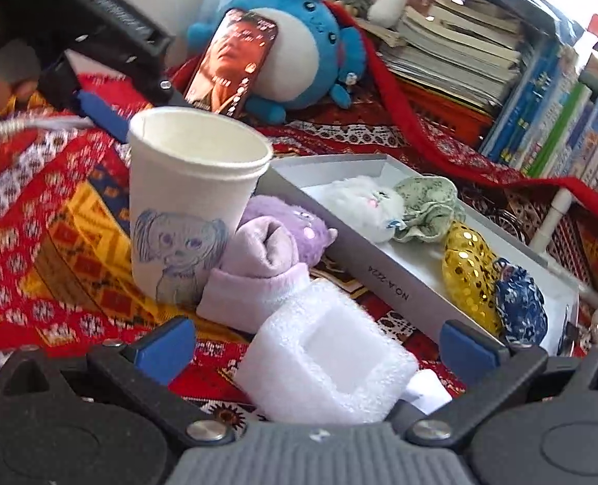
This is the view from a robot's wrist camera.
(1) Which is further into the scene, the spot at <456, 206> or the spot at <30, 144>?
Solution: spot at <456, 206>
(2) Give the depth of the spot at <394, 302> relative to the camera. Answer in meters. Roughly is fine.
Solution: 0.27
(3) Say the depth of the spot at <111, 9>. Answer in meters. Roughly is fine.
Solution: 0.16
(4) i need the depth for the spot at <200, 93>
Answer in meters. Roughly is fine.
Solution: 0.47
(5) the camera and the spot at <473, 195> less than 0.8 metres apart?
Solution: yes
